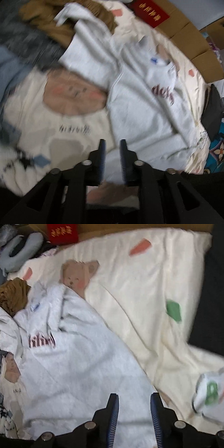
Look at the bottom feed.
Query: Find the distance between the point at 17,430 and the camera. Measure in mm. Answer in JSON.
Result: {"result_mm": 479}
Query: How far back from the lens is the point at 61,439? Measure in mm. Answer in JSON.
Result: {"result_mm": 64}
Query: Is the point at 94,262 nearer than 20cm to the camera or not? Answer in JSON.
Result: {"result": false}
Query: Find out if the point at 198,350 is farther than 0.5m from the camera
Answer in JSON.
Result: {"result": false}
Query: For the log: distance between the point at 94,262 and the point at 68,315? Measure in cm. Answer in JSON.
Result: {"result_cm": 19.4}
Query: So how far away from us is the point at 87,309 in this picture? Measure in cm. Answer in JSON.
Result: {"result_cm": 38.7}
